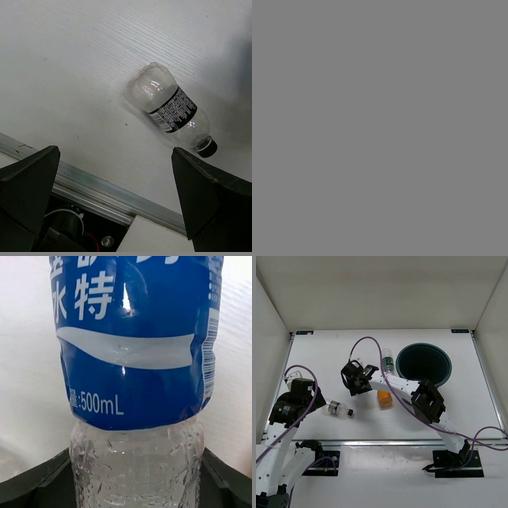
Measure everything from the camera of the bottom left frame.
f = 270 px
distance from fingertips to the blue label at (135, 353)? 7.1 cm
